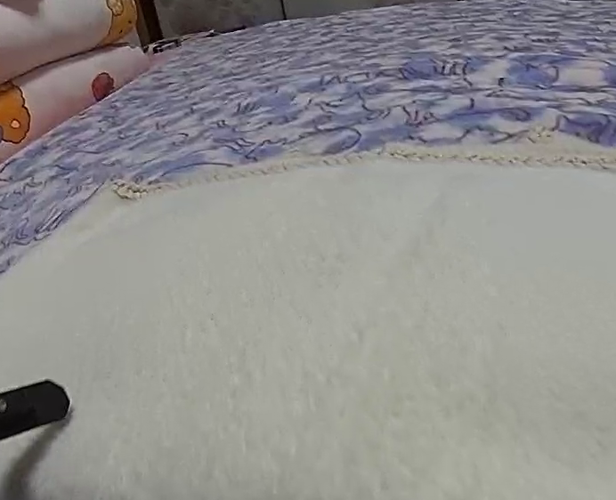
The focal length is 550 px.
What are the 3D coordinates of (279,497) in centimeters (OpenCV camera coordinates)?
(-1.0, 7.3, 15.1)

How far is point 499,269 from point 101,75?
1.29m

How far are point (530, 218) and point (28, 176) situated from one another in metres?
0.73

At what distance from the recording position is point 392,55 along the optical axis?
0.78m

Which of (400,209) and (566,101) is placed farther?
(566,101)

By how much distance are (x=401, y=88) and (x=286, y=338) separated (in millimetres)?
446

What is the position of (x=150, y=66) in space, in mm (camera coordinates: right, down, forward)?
(-445, -525, 1425)

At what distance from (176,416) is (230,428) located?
0.085 ft

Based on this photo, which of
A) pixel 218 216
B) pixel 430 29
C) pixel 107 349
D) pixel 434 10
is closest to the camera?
pixel 107 349

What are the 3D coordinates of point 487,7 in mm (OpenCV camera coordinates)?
(383, -599, 1163)

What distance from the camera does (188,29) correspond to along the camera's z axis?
233.2 centimetres

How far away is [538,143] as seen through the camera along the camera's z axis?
357 mm

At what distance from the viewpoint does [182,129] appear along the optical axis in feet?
2.25

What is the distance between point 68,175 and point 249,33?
3.056 feet

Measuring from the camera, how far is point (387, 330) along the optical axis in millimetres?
201

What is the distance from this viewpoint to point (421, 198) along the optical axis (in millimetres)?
289

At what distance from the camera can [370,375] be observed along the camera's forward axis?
0.18 metres

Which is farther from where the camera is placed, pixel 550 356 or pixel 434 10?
pixel 434 10

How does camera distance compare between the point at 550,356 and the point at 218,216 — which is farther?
the point at 218,216

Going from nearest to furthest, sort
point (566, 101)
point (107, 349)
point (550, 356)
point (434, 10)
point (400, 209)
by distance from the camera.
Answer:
point (550, 356)
point (107, 349)
point (400, 209)
point (566, 101)
point (434, 10)

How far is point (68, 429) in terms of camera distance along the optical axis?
0.686ft

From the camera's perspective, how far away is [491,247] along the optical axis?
0.781 ft

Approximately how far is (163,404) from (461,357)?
114 millimetres
